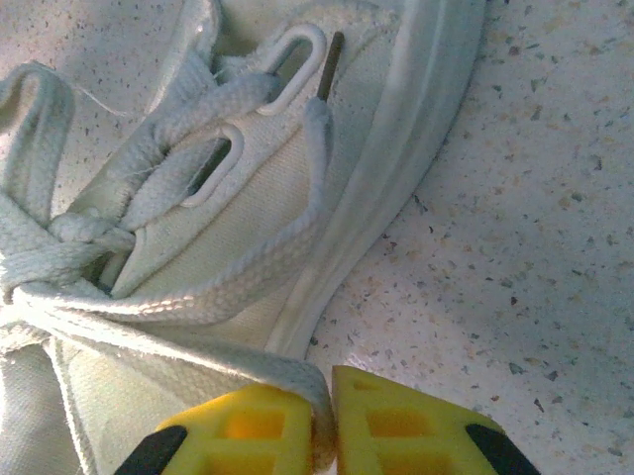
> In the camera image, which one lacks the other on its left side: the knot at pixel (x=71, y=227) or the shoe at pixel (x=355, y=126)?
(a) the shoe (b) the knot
(b)
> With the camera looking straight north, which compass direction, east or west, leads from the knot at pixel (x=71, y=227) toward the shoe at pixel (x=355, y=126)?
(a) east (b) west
(a)
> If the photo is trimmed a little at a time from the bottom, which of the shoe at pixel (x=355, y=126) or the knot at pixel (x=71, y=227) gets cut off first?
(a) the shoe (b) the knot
(b)
